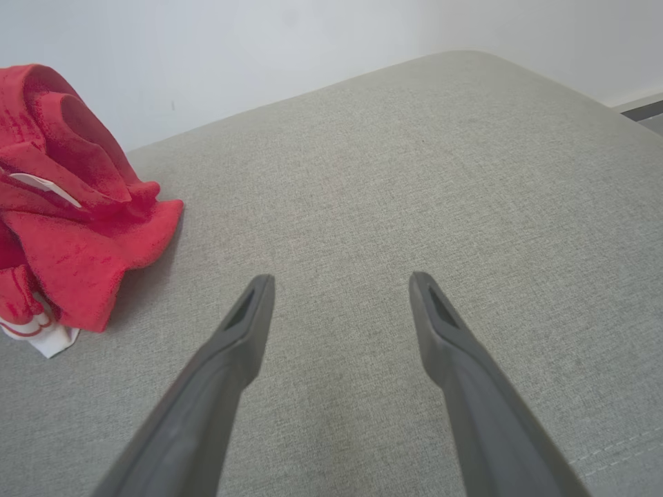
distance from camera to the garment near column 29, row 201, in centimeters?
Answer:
The depth is 20.8 cm.
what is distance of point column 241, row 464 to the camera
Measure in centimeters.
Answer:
Roughly 16.2 cm.
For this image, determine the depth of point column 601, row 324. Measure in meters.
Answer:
The depth is 0.165 m.
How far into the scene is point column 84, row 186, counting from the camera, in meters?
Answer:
The depth is 0.223 m.
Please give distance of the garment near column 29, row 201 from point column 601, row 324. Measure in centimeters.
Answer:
Close to 33.2 cm.
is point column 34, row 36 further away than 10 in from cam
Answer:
Yes.
